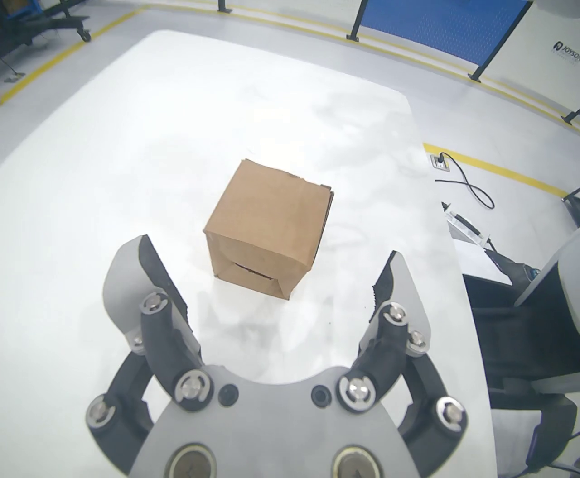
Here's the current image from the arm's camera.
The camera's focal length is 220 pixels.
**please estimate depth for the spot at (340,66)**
184.5 centimeters from the camera.

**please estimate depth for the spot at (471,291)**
56.8 centimeters from the camera.

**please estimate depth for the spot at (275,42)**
191.1 centimeters from the camera.

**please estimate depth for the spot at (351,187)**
30.8 centimeters from the camera.

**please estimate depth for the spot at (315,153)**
32.9 centimeters from the camera.

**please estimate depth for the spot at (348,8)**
200.4 centimeters from the camera.

